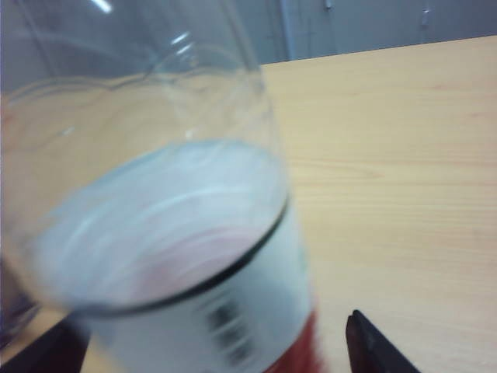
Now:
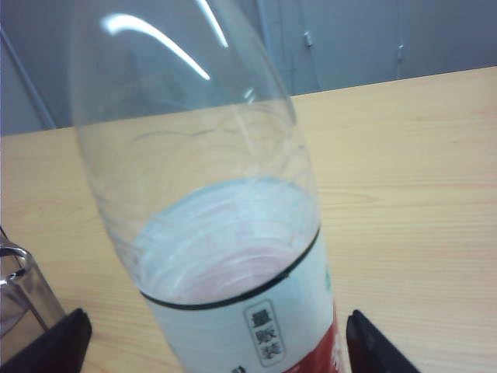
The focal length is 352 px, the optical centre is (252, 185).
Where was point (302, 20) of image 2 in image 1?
out of view
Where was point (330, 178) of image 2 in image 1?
[329, 150]
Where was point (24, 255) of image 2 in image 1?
out of view
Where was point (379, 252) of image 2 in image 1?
[373, 237]
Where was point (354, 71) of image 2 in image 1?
[375, 36]
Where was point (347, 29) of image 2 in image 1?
out of view
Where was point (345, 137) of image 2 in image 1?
[351, 106]
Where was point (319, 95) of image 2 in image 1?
[330, 58]
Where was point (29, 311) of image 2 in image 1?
out of view
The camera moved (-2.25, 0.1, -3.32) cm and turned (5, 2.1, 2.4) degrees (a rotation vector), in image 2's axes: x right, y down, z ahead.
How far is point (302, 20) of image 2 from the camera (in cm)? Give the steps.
Same point in image 1: out of view, so can't triangulate
Depth ≈ 163.7 cm
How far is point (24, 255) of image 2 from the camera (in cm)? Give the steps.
Same point in image 1: out of view, so can't triangulate
Depth ≈ 20.3 cm
